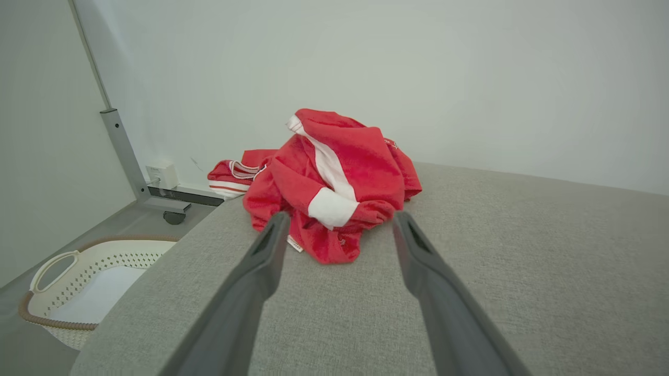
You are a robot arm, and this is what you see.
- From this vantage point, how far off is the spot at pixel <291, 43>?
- 62 centimeters
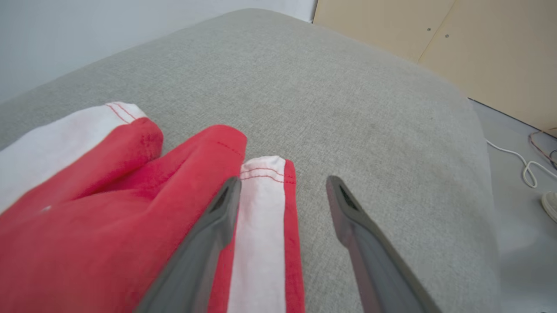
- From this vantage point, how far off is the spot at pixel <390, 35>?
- 100 centimeters
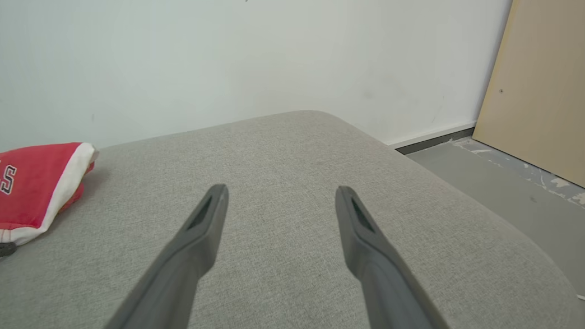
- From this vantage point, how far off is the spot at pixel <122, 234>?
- 24 centimeters
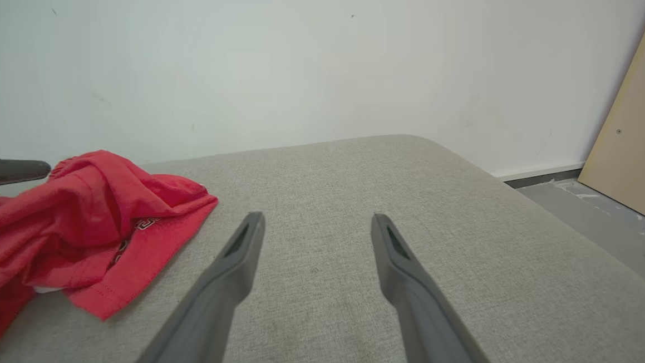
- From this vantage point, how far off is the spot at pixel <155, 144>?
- 60 centimeters
